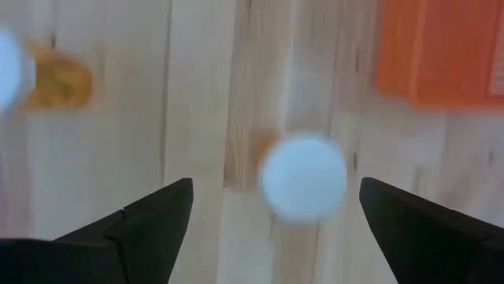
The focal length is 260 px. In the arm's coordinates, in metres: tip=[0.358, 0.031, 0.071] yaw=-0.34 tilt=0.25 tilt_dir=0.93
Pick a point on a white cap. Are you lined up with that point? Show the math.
White cap: pixel (303, 170)
Spot straight below the gripper: (272, 177)
Error right in the picture ≈ 0.016 m
Error up in the picture ≈ 0.003 m
Picture right, in the arm's axes = (cos(yaw), sin(yaw)) = (cos(-0.34), sin(-0.34)) = (0.943, -0.333)
Picture up, in the arm's axes = (-sin(yaw), cos(yaw)) = (0.333, 0.943)
Move = error right * picture right + error up * picture up = 0.016 * (0.943, -0.333) + 0.003 * (0.333, 0.943) = (0.016, -0.002) m
New position = tip + move = (0.358, 0.031) + (0.016, -0.002) = (0.374, 0.029) m
Distance to move = sqrt(0.016^2 + (-0.002)^2) = 0.016 m
Lined up (within 0.02 m)? 0.016 < 0.02, so yes
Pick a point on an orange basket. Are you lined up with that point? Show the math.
Orange basket: pixel (439, 65)
Spot straight below the gripper: (272, 177)
Error right in the picture ≈ 0.137 m
Error up in the picture ≈ 0.068 m
Picture right, in the arm's axes = (cos(yaw), sin(yaw)) = (cos(-0.34), sin(-0.34)) = (0.943, -0.333)
Picture up, in the arm's axes = (-sin(yaw), cos(yaw)) = (0.333, 0.943)
Move = error right * picture right + error up * picture up = 0.137 * (0.943, -0.333) + 0.068 * (0.333, 0.943) = (0.152, 0.019) m
New position = tip + move = (0.358, 0.031) + (0.152, 0.019) = (0.510, 0.050) m
Distance to move = sqrt(0.152^2 + 0.019^2) = 0.153 m
Lined up (within 0.02 m)? 0.153 >= 0.02, so no
